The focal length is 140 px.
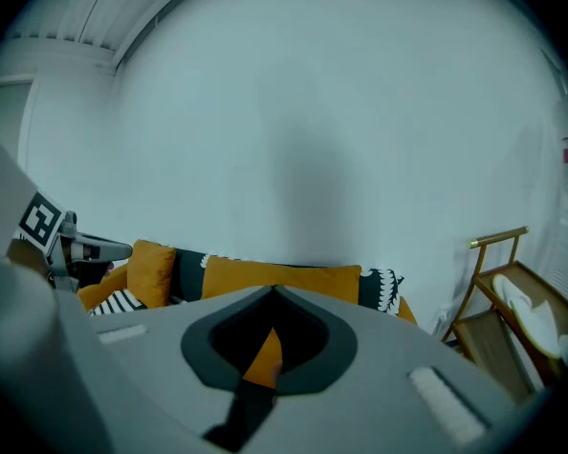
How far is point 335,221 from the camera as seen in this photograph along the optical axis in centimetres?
43.8

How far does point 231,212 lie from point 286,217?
0.222 m

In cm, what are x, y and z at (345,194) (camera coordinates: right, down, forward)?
(18.3, -9.4, 40.4)

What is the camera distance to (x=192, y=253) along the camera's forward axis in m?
0.662

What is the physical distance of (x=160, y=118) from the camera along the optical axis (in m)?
0.507

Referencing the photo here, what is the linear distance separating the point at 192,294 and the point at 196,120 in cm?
83.9

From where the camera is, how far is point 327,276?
37.9 centimetres

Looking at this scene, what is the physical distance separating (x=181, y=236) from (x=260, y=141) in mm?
652

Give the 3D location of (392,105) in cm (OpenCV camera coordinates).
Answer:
(31.8, -33.9, 27.5)

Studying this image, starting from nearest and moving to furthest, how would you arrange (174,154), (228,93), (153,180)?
(228,93), (174,154), (153,180)

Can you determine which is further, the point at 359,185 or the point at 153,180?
the point at 153,180

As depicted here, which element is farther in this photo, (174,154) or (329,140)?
(174,154)

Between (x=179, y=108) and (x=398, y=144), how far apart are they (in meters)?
0.906

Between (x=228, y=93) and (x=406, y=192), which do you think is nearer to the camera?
(x=406, y=192)

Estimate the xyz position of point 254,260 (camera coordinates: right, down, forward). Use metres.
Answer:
(-0.118, 0.137, 0.575)

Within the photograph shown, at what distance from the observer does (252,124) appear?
1.346ft

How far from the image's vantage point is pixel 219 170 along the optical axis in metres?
0.502

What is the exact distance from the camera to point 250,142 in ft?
1.427

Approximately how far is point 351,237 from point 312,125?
1.191 feet

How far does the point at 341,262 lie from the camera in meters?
0.471

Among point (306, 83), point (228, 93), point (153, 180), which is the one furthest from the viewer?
point (153, 180)

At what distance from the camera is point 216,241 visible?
2.003ft

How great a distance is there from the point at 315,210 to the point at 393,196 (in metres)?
0.241
